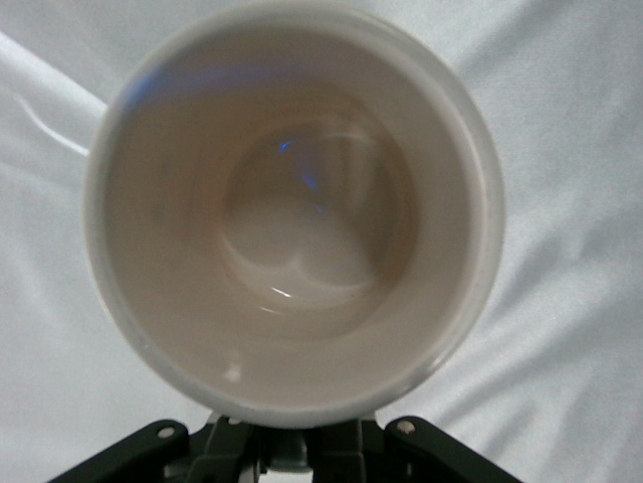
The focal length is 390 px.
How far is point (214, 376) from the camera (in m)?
0.096
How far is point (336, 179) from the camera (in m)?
0.158
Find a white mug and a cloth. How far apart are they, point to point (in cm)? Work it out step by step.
White mug: at (295, 211), depth ≈ 15.9 cm
Cloth: at (541, 389), depth ≈ 17.8 cm
Difference in the image plane ≈ 13.8 cm
Depth difference = 17.8 - 15.9 = 1.9 cm
Straight-line distance = √(difference in the image plane² + depth difference²) = √(13.8² + 1.9²) = 13.9 cm
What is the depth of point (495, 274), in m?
0.170
